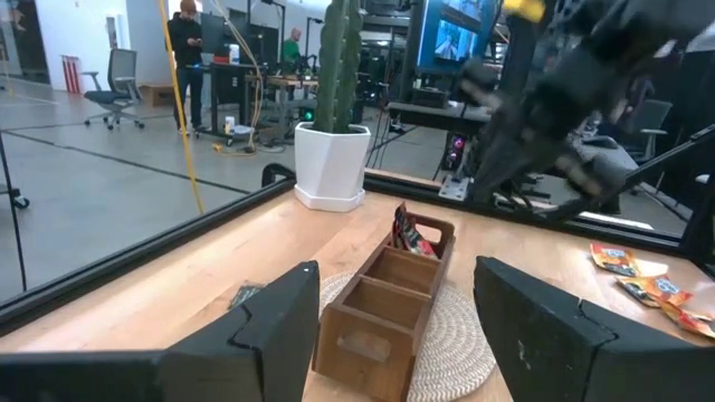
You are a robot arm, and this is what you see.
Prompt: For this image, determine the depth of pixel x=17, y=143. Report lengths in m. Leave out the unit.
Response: 3.53

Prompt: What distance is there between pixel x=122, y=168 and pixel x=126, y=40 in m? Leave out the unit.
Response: 2.76

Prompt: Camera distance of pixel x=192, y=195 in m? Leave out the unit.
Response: 2.79

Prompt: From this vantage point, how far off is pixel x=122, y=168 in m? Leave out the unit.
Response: 3.22

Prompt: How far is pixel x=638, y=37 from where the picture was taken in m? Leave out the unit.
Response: 0.28

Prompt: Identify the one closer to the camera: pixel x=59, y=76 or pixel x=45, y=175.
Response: pixel x=45, y=175

